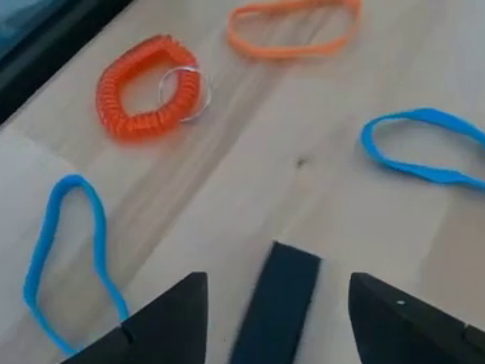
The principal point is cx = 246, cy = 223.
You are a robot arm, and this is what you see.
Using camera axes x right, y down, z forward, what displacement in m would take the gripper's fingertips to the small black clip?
(-0.001, 0.016, 0.033)
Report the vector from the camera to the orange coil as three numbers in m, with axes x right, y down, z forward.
(-0.045, -0.063, 0.198)
